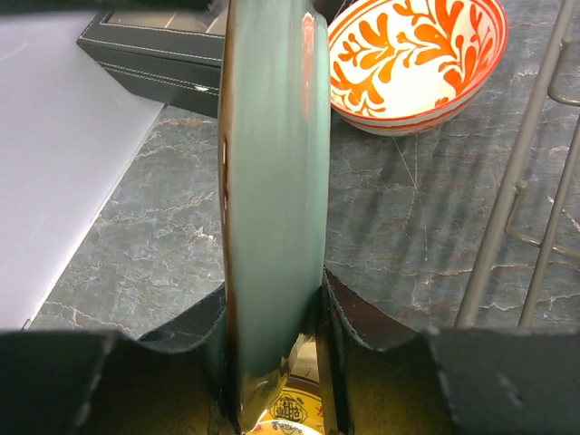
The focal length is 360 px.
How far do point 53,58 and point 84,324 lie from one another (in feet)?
0.838

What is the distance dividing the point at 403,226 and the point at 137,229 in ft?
0.760

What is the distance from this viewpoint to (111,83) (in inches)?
15.40

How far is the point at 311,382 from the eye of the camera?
0.639 feet

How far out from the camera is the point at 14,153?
1.107 ft

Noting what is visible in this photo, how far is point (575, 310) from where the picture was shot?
183 mm

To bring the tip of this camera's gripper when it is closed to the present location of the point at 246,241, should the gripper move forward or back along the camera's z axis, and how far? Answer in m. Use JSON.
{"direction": "back", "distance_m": 0.070}

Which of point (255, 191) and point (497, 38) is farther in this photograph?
point (497, 38)

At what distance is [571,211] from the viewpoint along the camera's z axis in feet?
0.663

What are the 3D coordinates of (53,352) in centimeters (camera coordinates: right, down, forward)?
(-2.2, 1.3, 3.4)

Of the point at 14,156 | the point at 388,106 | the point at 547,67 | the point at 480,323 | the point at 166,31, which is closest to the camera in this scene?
the point at 547,67

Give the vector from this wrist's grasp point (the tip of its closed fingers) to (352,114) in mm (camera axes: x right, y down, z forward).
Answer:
(41, -83, 63)

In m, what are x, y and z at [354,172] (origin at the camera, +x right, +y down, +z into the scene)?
(0.049, -0.034, 0.263)

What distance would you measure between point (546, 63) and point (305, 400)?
0.204 metres

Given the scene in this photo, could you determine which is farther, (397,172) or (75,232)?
(75,232)

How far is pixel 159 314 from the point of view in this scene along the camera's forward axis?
0.277 meters

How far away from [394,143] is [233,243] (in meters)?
0.214

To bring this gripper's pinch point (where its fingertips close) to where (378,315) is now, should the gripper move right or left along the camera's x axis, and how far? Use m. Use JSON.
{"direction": "right", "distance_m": 0.024}

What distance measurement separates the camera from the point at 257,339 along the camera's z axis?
8.6cm

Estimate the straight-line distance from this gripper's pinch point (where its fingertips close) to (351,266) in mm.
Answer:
99

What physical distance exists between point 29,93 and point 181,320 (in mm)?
361

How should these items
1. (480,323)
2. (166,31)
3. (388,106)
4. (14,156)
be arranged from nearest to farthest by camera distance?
(480,323)
(388,106)
(166,31)
(14,156)

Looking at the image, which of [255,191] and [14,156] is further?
[14,156]

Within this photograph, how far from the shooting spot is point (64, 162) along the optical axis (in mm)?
375

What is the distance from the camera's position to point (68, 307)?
0.316 m

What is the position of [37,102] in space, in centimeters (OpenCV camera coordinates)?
(-24.3, -11.2, 34.0)
